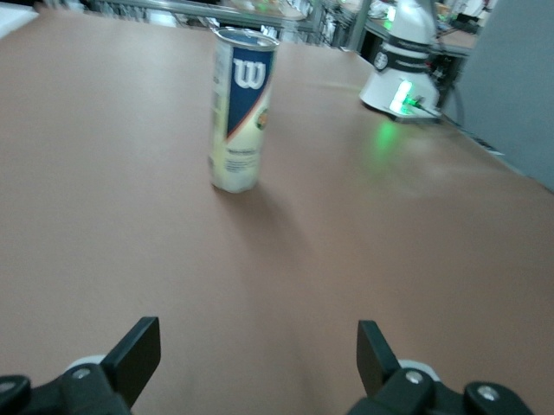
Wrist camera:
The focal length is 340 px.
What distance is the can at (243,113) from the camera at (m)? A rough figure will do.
About 0.42 m

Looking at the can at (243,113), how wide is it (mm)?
About 71 mm

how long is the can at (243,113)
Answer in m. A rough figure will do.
About 0.22 m

